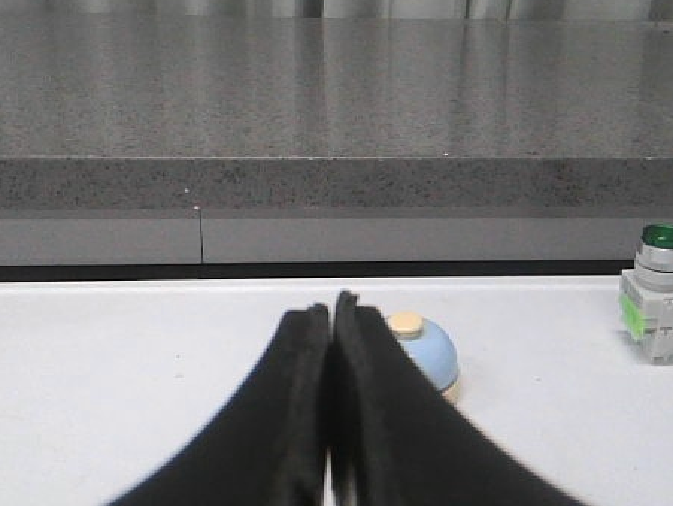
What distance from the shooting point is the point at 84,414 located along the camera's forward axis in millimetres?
412

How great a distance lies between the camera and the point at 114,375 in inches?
17.42

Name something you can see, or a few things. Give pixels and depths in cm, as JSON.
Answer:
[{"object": "bell", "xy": [432, 348], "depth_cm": 41.4}]

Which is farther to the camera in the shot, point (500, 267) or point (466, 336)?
point (500, 267)

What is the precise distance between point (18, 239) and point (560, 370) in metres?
0.38

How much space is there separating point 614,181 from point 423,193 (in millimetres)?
136

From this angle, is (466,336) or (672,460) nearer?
(672,460)

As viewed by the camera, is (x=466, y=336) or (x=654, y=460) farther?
(x=466, y=336)

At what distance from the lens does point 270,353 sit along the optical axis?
10.5 cm

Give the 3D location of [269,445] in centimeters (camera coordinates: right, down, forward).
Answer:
(-0.7, 2.0, 7.9)

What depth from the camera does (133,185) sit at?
0.51m

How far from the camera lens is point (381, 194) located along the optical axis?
521 millimetres

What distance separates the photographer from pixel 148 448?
390 mm

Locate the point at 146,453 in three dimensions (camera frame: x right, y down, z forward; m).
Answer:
(-0.097, 0.102, 0.386)

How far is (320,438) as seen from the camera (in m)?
0.09

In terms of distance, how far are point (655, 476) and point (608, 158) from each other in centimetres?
22.7

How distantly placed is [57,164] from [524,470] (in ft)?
1.57

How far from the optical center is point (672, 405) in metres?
0.43
